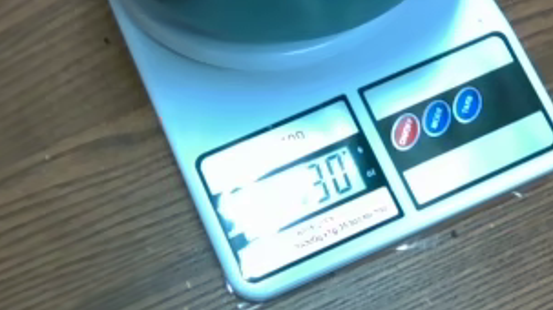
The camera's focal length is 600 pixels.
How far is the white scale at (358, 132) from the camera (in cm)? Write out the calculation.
Physical size ≈ 15.1 cm
Opposite edges: (169, 139), (494, 0)
Size in the image = √((494 - 169)² + (139 - 0)²) = 353 px
Depth = focal length × physical size / size in the image = 600 × 15.1 / 353 = 25.7 cm
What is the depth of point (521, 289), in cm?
24.1
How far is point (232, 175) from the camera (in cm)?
23.7
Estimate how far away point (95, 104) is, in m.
0.27
